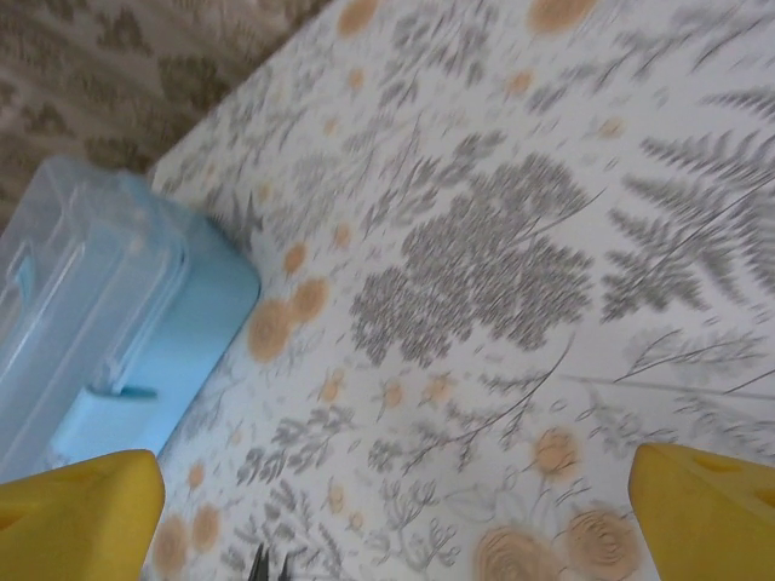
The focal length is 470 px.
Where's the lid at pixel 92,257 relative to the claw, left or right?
left
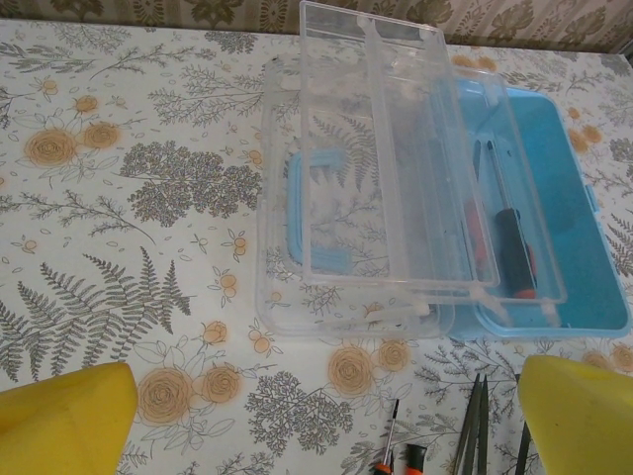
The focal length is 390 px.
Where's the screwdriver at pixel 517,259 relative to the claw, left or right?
right
